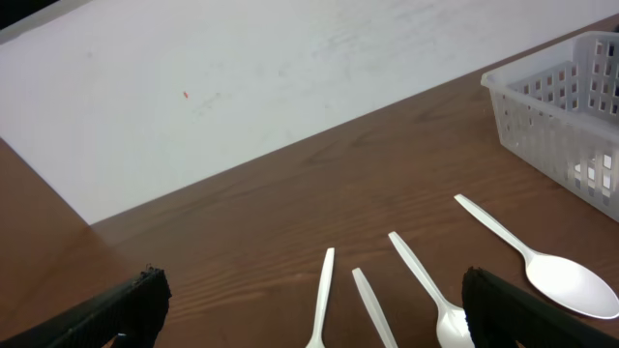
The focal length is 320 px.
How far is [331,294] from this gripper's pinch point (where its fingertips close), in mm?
217

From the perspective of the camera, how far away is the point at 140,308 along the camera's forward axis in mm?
82

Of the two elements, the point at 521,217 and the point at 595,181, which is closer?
the point at 595,181

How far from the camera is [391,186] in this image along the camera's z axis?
1.298ft

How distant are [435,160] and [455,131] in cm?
7.0

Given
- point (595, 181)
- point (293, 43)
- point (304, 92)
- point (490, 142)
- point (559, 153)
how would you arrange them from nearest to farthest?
point (595, 181) < point (559, 153) < point (490, 142) < point (293, 43) < point (304, 92)

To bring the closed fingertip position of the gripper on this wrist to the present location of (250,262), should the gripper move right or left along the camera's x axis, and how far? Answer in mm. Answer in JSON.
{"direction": "left", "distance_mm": 72}

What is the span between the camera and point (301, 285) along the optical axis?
0.318 m

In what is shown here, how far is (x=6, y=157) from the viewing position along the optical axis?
57.1cm

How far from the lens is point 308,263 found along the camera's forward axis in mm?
341

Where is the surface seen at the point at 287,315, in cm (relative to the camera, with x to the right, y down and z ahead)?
(-2.3, 13.3, 29.4)

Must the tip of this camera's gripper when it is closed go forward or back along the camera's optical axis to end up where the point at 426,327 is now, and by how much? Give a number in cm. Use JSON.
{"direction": "forward", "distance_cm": 14.2}

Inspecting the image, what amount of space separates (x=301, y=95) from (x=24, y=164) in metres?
0.546

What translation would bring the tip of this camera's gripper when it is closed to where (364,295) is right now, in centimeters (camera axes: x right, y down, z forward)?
(4.8, 7.5, 18.7)

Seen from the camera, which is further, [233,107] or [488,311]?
[233,107]

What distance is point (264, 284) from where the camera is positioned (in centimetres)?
33.9

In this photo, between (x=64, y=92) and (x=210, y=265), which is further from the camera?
(x=64, y=92)

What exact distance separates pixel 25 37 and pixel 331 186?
54.2 centimetres

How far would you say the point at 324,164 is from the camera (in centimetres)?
50.5

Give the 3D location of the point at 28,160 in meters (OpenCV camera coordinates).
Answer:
(-0.542, -0.026, 0.594)

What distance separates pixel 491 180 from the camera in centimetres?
33.8

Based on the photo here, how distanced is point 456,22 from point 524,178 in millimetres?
328

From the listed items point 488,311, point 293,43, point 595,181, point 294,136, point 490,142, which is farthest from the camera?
point 294,136

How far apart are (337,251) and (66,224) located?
1.992 feet

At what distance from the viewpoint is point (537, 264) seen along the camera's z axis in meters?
0.238

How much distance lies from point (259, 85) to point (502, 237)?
434mm

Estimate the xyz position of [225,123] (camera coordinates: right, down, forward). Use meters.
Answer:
(-0.159, -0.095, 0.581)
